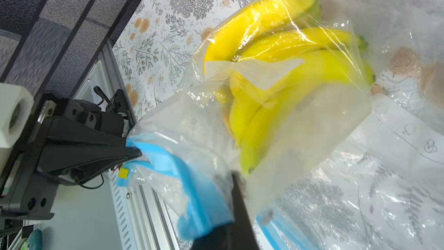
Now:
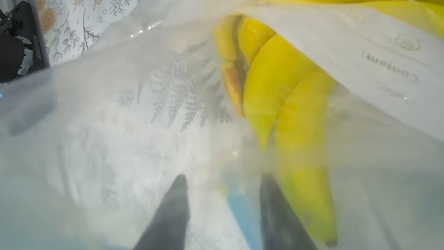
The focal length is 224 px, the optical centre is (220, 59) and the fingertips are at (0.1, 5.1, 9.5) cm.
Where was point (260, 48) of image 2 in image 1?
[240, 88]
